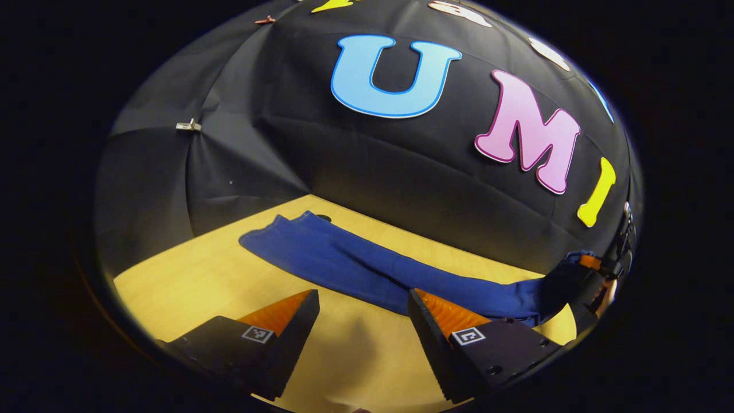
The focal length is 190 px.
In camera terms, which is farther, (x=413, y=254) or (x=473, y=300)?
(x=413, y=254)

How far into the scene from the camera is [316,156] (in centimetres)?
53.8

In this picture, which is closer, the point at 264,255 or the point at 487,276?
the point at 264,255

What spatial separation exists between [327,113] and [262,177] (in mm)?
361

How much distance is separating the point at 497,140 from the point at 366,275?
1.522ft

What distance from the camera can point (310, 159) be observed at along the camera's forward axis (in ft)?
1.807

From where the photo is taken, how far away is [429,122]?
1.233 ft

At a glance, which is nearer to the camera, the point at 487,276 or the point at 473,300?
the point at 473,300

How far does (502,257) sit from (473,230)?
7.22 inches

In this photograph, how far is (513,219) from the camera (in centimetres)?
42.3

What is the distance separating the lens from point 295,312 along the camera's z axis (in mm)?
102

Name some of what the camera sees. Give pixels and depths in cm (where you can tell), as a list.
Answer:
- jeans (344, 261): 39.1 cm
- table (189, 281)

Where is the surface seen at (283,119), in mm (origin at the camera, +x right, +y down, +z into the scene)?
(-283, -333, 486)

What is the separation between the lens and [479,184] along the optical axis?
41.5cm

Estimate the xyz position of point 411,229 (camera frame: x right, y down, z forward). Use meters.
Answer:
(0.133, 0.071, 0.603)

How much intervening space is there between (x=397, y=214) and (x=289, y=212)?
33.8cm

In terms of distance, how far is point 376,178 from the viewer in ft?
1.719

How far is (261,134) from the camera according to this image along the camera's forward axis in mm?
529
